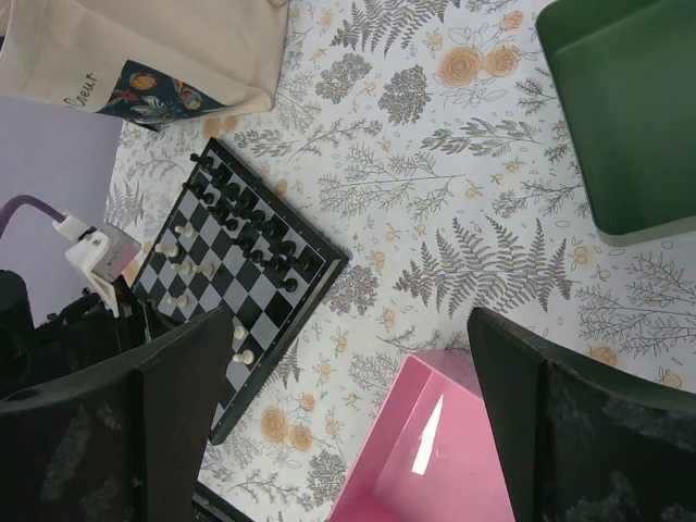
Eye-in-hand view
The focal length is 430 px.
**Along the optical axis, what's the offset from pixel (145, 467) to pixel (531, 268)?**
10.4 inches.

**Find the distance between pixel (499, 284) and the camera.**
14.4 inches.

**Need depth of pixel (111, 82) from the camera.**
18.2 inches.

**how far is it pixel (145, 467) to pixel (28, 216)**
30.7 inches.

**what is distance of pixel (28, 216) to the camera**
27.0 inches.

**Estimate how far from the lens pixel (98, 186) is.**
30.0 inches.

